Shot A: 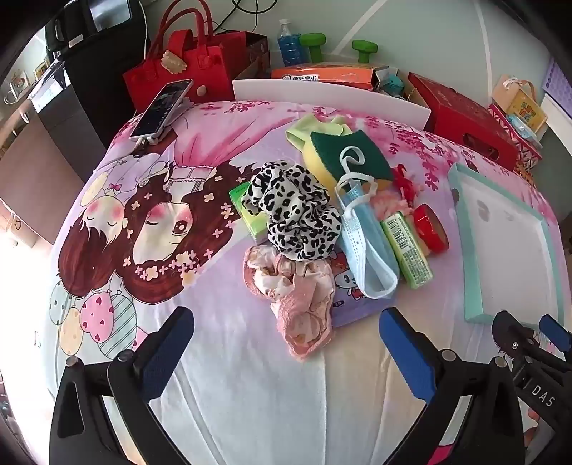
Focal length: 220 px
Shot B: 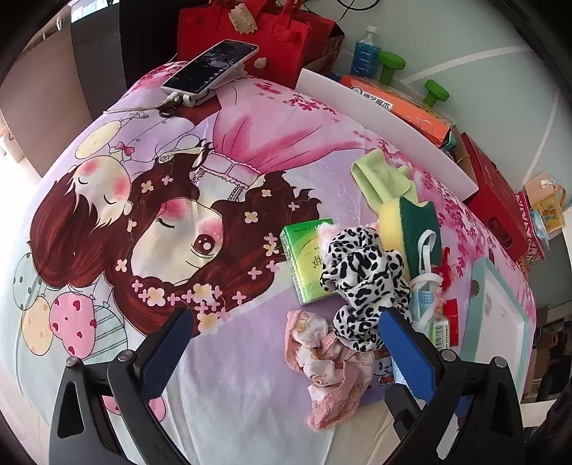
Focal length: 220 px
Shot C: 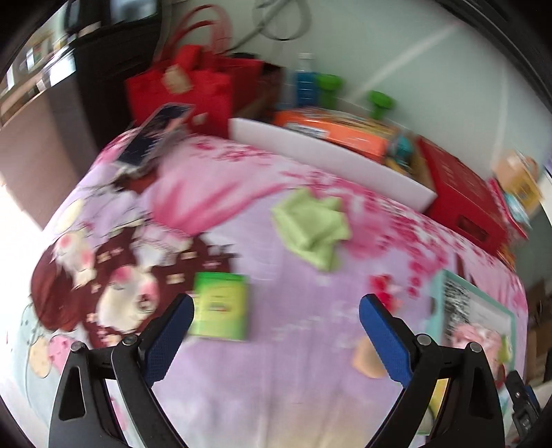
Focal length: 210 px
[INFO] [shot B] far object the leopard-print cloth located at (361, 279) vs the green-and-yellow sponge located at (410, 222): The green-and-yellow sponge
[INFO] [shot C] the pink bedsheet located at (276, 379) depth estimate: 17 cm
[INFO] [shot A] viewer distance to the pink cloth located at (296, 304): 15 cm
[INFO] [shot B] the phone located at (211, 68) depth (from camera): 22 cm
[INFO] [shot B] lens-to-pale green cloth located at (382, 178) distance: 23 cm
